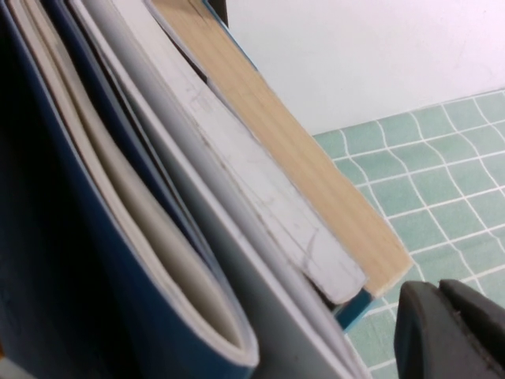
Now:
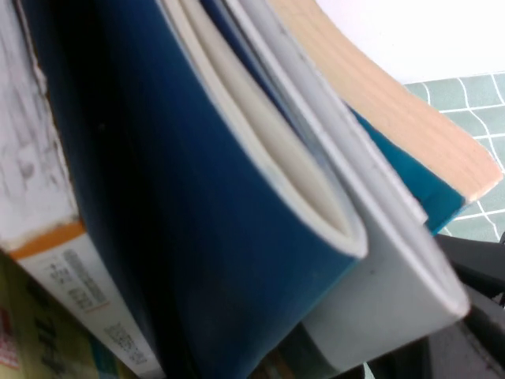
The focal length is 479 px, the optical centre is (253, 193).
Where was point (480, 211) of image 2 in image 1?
[444, 239]
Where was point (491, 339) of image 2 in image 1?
on the gripper
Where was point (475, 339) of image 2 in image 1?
on the gripper
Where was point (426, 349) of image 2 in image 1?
on the gripper
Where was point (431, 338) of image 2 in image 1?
on the gripper
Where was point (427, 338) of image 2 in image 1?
on the gripper
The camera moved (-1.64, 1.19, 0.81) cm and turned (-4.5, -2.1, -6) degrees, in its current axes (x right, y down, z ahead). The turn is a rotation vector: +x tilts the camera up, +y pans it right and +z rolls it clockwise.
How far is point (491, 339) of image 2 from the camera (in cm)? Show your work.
Match in image 1: it moves with the camera, so can't triangulate
Depth by eye ≈ 9.0 cm
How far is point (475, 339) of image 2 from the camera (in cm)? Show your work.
Match in image 1: it moves with the camera, so can't triangulate
Depth by eye ≈ 8.7 cm
